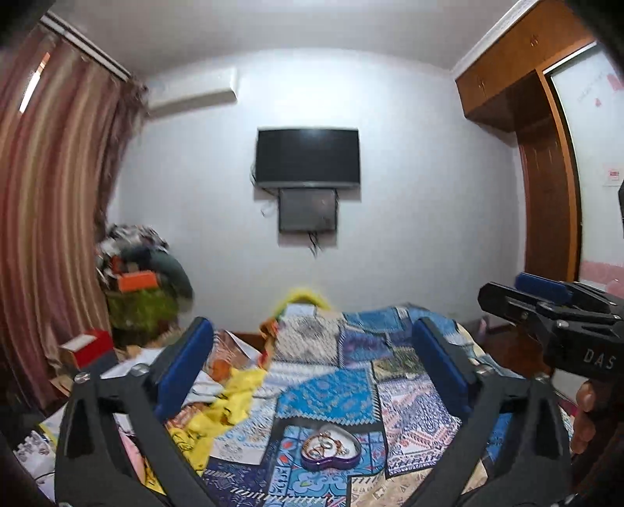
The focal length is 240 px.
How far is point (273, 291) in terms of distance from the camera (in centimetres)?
172.0

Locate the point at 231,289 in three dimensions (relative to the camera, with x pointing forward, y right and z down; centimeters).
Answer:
(171.3, -60.6, 28.5)

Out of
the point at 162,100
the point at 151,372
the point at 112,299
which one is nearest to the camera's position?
the point at 151,372

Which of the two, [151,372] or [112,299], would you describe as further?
[112,299]

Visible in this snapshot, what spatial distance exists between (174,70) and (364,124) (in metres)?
1.93

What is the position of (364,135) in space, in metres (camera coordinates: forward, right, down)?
(1.640, 0.395, -0.879)

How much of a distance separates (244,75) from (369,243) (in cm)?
176.0

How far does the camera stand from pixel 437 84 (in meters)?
1.60

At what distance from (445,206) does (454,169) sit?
345mm

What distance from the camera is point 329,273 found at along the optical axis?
1.72 metres

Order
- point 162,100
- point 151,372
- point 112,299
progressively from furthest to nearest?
point 162,100
point 112,299
point 151,372

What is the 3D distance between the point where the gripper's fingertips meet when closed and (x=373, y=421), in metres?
0.43

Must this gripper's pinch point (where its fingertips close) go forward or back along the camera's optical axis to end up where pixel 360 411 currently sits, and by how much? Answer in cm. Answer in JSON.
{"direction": "forward", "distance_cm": 29.7}

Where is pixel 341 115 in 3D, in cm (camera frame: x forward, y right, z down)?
(162.5, 21.7, -104.7)

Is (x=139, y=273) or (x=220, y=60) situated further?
(x=220, y=60)

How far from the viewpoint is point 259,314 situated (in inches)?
68.27

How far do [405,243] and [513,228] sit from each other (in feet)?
4.12

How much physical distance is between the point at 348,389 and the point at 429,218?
1.55m

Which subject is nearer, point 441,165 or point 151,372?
point 151,372

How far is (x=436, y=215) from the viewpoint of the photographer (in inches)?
66.44

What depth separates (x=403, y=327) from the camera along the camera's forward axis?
3.113 ft

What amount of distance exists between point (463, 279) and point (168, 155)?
2693 millimetres

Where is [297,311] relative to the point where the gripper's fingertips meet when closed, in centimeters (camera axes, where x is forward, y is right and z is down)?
(83.3, -6.1, 20.9)

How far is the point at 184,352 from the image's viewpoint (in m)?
0.09

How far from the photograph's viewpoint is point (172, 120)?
63.15 inches

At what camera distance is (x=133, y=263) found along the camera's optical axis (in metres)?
1.25

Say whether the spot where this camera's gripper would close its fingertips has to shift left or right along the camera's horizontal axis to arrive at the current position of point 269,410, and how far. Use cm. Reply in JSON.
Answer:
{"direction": "left", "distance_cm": 9.2}
